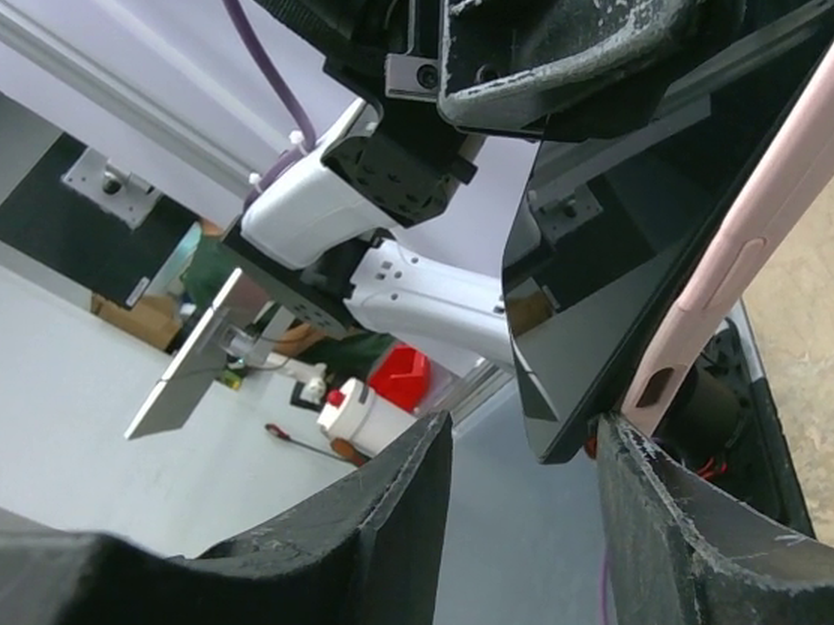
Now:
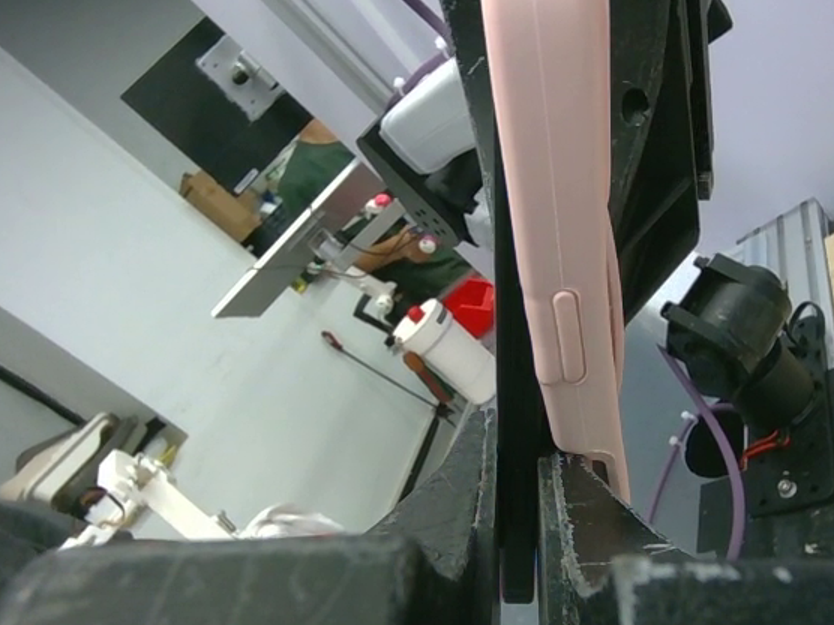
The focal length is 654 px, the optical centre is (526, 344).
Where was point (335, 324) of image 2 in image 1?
[276, 415]
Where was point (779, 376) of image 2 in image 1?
[702, 400]
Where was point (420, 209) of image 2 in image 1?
[299, 304]
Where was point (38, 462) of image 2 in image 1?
out of view
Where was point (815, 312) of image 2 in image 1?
[728, 325]
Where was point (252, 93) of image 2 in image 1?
[128, 200]
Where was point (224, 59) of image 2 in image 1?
[91, 171]
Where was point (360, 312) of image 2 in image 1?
[297, 399]
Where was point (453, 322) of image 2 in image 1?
[378, 399]
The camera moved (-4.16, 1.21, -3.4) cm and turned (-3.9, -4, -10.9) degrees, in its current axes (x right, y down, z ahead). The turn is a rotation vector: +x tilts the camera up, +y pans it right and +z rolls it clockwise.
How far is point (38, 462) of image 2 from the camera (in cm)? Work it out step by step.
Same point in image 1: out of view, so can't triangulate
Estimated depth ~ 223.6 cm
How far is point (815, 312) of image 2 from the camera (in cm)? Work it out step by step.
Same point in image 1: (728, 325)
Lens distortion: small
Corrected for the turn = (728, 325) rotated by (3.9, 4, 10.9) degrees = (784, 324)
Shift in x = 784 - 815 = -31 px
Pixels from centre = 784 - 526 = 258 px
Depth = (focal length * move right - pixels from centre * move ahead) / shift = (654 * (-4.16) - 258 * (-3.4)) / (-31) = (-2720.64 - (-877.2)) / (-31) = -1843.44 / (-31) = 59.5 cm
